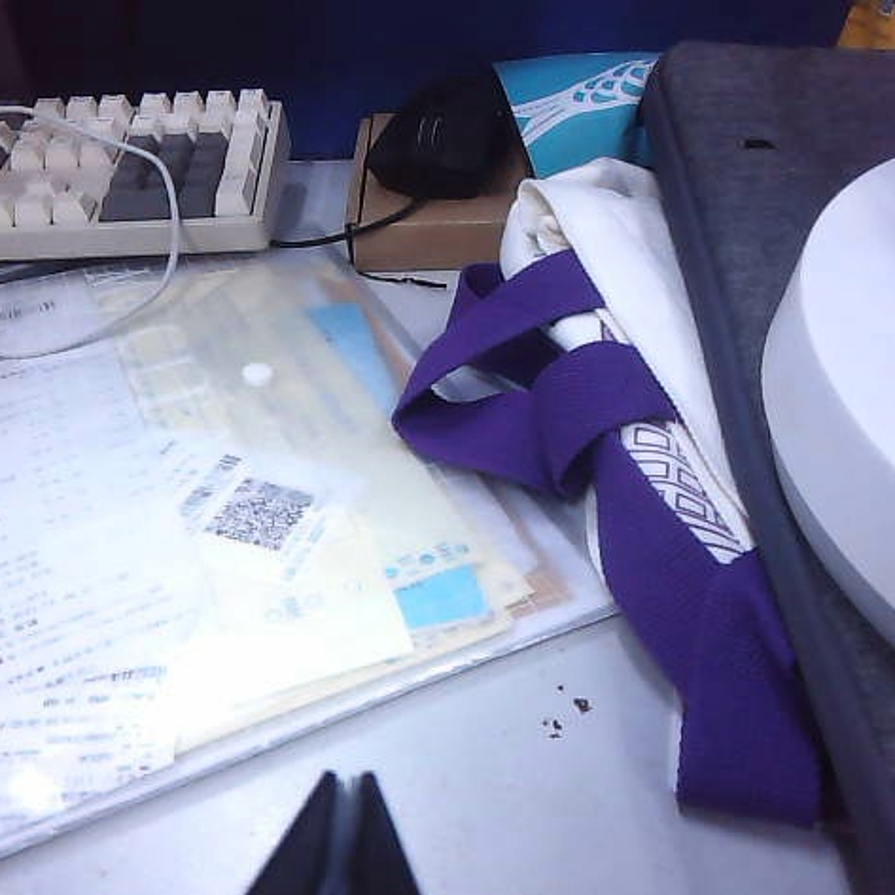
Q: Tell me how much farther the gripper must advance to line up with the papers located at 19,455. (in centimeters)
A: 21cm
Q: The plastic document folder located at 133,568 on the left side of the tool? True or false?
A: true
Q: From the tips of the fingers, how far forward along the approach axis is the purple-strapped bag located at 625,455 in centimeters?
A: 16cm
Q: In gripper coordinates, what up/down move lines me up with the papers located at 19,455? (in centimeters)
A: down: 9cm
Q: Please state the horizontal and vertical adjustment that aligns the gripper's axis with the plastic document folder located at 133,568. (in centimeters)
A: left: 9cm, then down: 9cm
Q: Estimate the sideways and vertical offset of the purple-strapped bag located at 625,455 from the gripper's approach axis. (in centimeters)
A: right: 7cm, then down: 6cm
